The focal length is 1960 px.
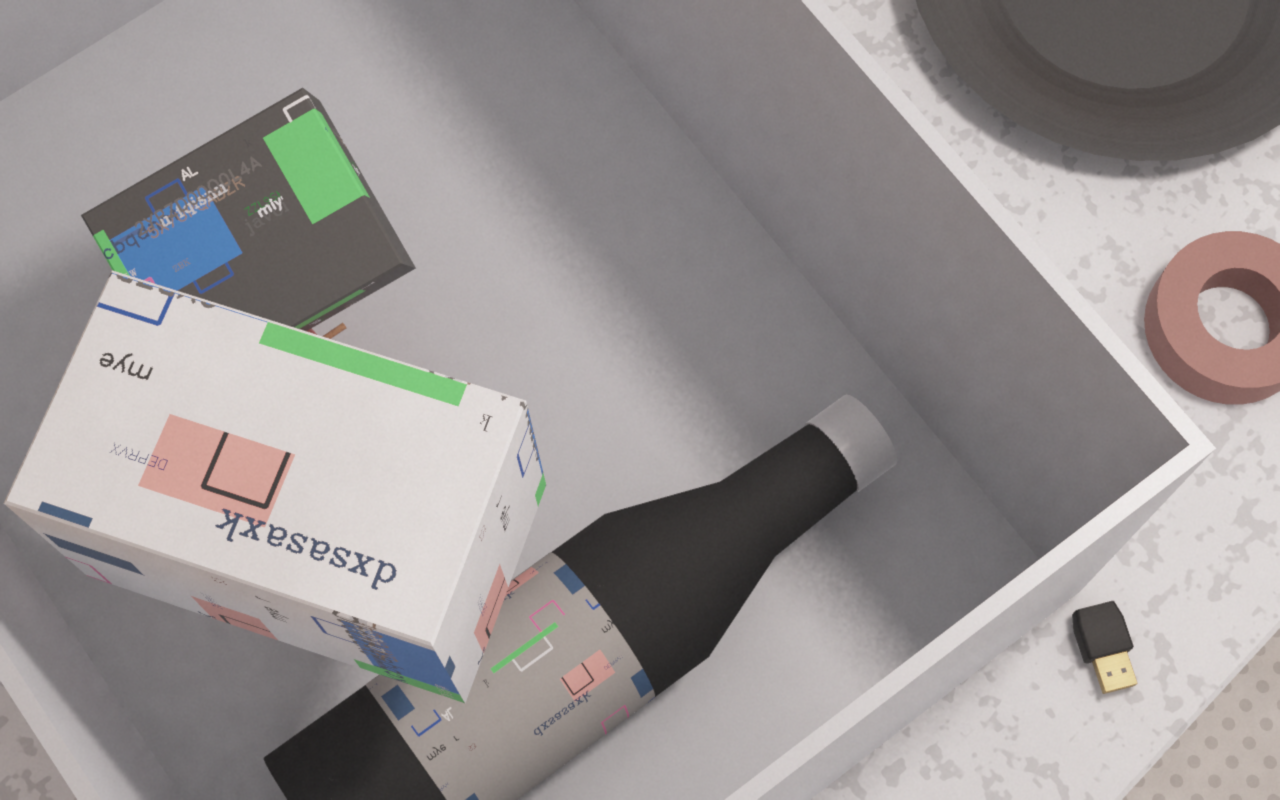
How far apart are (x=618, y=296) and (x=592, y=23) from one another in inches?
4.55

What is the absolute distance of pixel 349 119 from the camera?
2.475 ft

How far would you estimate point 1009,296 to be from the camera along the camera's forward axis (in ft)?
1.912

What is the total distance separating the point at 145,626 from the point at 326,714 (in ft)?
0.300

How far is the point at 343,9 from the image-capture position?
77.0cm

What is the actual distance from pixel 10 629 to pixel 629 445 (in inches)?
9.47

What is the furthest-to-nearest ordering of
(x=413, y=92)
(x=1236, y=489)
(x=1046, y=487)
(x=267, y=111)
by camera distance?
(x=413, y=92)
(x=1236, y=489)
(x=1046, y=487)
(x=267, y=111)

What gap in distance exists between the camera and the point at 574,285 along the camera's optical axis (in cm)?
73.3

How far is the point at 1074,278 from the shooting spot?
0.738m

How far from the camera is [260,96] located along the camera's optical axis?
29.81 inches

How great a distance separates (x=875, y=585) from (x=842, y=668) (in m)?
0.032

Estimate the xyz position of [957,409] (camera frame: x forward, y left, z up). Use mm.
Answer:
(679, -110, -3)

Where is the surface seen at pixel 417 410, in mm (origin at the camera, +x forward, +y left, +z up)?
(521, 59, -3)

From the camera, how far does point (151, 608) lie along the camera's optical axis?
692 millimetres

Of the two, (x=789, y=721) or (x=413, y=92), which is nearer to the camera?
(x=789, y=721)

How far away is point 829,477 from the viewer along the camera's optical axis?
0.664 meters

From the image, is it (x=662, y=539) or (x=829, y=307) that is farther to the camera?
(x=829, y=307)
